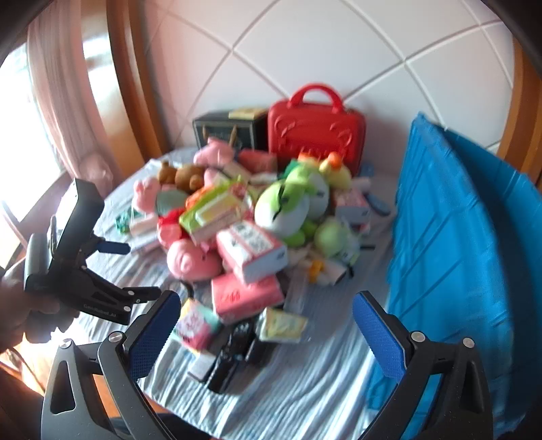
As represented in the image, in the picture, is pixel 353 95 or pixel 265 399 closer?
pixel 265 399

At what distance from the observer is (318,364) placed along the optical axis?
31.1 cm

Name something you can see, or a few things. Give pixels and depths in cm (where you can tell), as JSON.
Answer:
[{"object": "blue bin", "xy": [457, 237]}, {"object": "green plush", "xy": [291, 206], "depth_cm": 35.1}, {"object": "pink tissue pack", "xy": [245, 294], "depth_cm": 33.9}]

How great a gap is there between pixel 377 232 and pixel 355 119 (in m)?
0.32

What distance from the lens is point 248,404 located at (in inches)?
10.52

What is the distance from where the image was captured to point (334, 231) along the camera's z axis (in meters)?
0.40

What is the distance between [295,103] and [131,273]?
2.163ft

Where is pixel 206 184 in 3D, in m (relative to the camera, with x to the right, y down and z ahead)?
(-0.167, -0.124, 0.537)

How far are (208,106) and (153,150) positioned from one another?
375mm

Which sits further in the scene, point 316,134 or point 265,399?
point 316,134

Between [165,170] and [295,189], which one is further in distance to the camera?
[165,170]

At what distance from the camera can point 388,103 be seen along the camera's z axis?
0.51 metres

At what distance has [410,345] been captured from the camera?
6.0cm

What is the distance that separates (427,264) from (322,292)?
258mm

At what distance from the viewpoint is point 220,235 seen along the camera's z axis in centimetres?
37.3

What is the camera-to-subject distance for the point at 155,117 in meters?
0.79

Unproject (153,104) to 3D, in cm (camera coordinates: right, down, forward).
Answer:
(-54.3, -60.3, 74.9)

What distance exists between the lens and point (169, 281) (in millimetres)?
445
